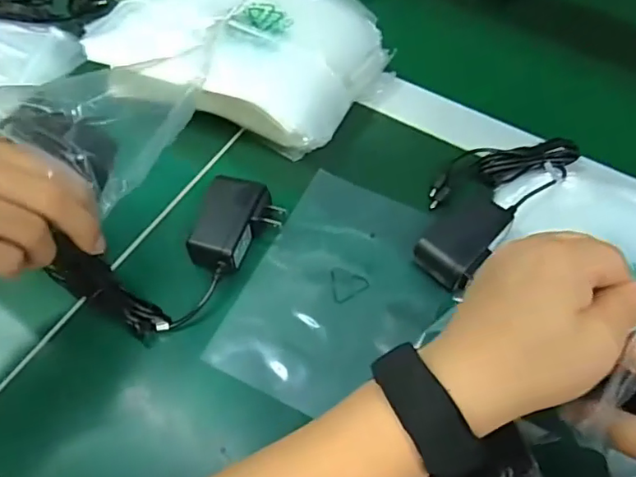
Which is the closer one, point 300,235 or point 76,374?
point 76,374

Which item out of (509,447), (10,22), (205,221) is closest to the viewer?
(509,447)

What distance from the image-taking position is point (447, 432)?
22.9 cm

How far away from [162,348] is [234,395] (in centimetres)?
6.1

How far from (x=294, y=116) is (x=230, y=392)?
9.05 inches

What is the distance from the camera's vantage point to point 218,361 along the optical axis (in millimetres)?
373

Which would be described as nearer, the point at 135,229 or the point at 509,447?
the point at 509,447

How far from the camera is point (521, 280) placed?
0.770 ft

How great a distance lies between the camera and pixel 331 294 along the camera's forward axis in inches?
16.16

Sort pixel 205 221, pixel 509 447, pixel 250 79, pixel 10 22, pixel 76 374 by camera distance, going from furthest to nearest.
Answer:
pixel 10 22 > pixel 250 79 > pixel 205 221 > pixel 76 374 > pixel 509 447

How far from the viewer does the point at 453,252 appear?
418mm

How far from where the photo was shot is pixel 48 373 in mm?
367

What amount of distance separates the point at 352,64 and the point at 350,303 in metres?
0.21

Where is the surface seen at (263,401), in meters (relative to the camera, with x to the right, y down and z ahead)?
(-0.035, 0.106, 0.360)

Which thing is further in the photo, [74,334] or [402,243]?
[402,243]

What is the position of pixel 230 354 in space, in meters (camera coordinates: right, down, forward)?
(-0.059, 0.078, 0.376)

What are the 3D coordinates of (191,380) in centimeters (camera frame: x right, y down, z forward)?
(-8.5, 9.4, 37.0)

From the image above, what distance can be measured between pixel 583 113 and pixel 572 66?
7.3cm

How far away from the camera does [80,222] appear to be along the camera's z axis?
0.32m

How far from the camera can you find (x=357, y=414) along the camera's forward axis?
253 millimetres

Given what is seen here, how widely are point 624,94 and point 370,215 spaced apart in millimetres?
547

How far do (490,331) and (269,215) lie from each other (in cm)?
23.0

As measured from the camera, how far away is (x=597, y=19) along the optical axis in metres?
0.79
